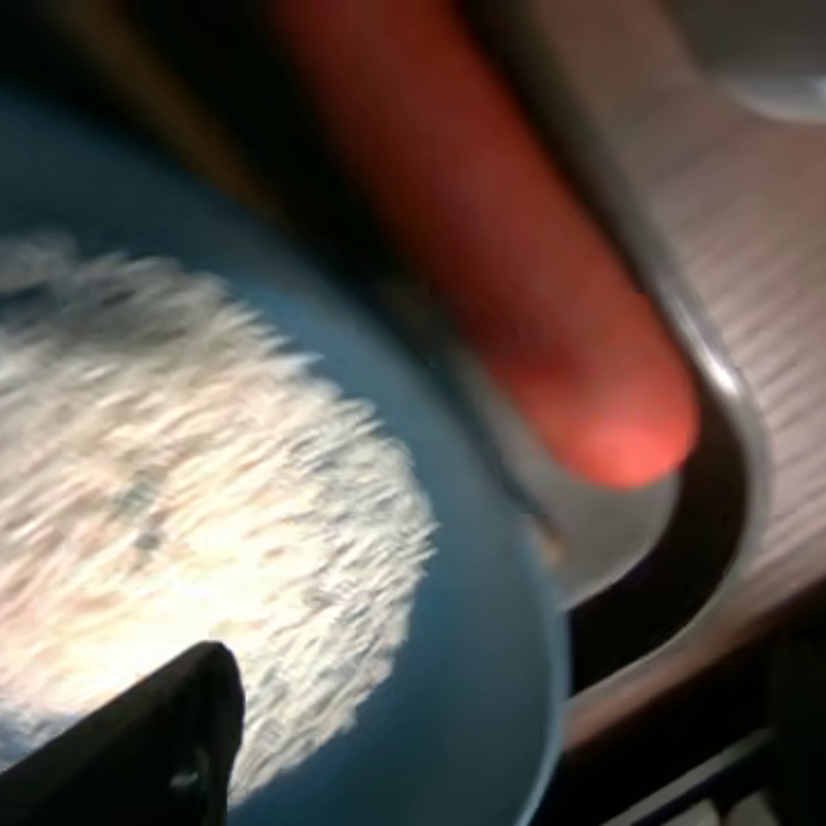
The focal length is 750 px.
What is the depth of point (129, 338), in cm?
13.5
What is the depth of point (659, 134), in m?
0.133
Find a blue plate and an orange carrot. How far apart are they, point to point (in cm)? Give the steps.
Blue plate: at (455, 620), depth ≈ 16.2 cm
Orange carrot: at (503, 253), depth ≈ 11.2 cm
Gap across the image ≈ 7.0 cm
Depth gap = 16.2 - 11.2 = 5.0 cm
Straight-line distance = sqrt(gap across the image^2 + depth gap^2) = sqrt(7.0^2 + 5.0^2) = 8.6 cm
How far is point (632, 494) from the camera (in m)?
0.165
